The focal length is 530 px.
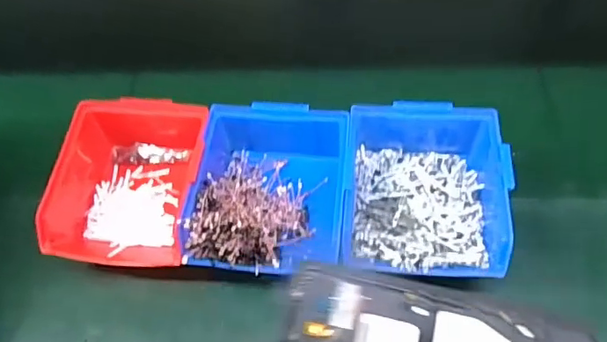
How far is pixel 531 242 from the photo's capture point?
425 millimetres

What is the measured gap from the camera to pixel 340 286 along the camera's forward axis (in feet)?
0.897

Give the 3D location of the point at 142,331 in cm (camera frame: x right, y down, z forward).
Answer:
(-13.1, 13.0, 42.7)

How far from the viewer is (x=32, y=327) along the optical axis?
1.413 ft

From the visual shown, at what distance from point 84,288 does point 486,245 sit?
33.4cm

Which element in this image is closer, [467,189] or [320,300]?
[320,300]

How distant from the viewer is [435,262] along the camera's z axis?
0.405 m

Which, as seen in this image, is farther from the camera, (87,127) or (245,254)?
(87,127)

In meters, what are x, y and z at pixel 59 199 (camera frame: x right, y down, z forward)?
(-0.199, 0.023, 0.429)

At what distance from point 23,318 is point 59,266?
0.159 ft

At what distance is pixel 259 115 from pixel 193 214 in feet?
0.353

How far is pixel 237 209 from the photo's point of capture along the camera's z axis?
42.3 centimetres

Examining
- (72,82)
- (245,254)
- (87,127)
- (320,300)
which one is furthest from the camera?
(72,82)

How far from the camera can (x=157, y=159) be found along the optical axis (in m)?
0.487

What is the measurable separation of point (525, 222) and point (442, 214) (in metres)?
0.072

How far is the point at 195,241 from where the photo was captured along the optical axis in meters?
0.403

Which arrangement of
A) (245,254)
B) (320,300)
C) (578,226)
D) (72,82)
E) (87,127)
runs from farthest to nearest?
1. (72,82)
2. (87,127)
3. (578,226)
4. (245,254)
5. (320,300)

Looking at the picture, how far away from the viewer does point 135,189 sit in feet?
1.579

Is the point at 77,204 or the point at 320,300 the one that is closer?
the point at 320,300

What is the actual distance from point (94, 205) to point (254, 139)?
157 mm

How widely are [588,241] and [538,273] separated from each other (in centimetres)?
5.8

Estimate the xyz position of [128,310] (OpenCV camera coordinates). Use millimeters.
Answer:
(-145, 116, 436)

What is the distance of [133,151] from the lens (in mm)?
495
